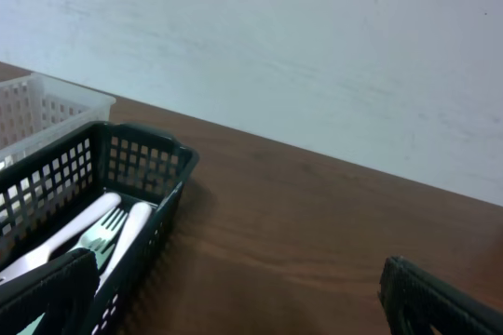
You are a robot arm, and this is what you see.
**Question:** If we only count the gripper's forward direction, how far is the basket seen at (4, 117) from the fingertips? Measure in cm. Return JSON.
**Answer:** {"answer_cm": 27.4}

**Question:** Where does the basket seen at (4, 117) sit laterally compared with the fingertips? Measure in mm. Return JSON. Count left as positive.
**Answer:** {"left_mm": 279}

